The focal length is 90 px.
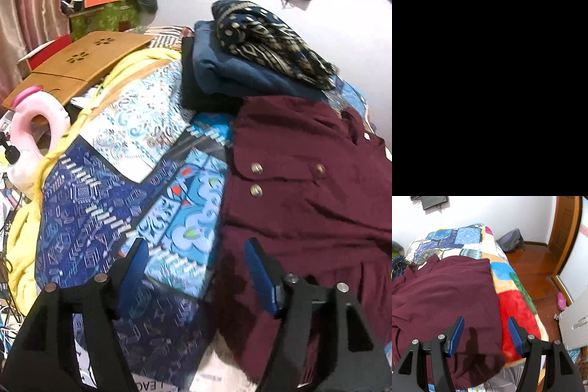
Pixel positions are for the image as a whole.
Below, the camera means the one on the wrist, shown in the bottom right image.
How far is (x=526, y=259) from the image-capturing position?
4.269 feet

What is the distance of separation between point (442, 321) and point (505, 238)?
148.9 centimetres

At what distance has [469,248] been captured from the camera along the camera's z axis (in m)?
0.549

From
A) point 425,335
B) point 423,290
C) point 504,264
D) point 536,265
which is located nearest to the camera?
point 425,335

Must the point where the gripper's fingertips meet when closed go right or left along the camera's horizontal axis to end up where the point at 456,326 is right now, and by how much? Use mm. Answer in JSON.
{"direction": "left", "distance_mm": 28}

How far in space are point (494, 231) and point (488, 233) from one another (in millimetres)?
870

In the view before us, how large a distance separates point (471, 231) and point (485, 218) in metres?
0.845

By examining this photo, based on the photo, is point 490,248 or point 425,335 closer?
point 425,335

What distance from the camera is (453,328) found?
8.4cm

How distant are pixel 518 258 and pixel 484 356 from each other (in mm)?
1423

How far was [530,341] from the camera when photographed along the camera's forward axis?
0.217 ft

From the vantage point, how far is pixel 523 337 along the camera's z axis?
74 mm

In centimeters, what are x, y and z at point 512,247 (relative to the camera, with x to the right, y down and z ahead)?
(36.0, -72.7, 131.2)

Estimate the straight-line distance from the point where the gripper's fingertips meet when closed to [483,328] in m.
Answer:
0.024

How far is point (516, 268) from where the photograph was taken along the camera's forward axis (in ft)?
3.857

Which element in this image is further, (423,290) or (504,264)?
(504,264)

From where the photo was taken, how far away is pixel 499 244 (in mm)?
1352

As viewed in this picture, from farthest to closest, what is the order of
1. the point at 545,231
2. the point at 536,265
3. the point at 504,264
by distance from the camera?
the point at 545,231 → the point at 536,265 → the point at 504,264

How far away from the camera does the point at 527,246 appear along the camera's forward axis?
1.584m

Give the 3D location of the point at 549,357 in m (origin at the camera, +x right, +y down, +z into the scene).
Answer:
(0.052, 0.053, 0.053)

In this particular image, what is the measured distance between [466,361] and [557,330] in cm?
92.0

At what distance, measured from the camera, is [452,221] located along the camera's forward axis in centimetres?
104.0

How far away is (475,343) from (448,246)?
66.1cm

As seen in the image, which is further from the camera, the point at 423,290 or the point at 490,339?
the point at 423,290

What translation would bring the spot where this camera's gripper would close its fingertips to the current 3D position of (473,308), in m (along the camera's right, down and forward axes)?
(-0.025, -0.013, 0.038)

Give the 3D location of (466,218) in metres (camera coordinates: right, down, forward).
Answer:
(-0.348, -1.189, 1.060)

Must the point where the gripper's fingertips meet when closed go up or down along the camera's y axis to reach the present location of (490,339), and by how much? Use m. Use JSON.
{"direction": "down", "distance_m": 0.033}
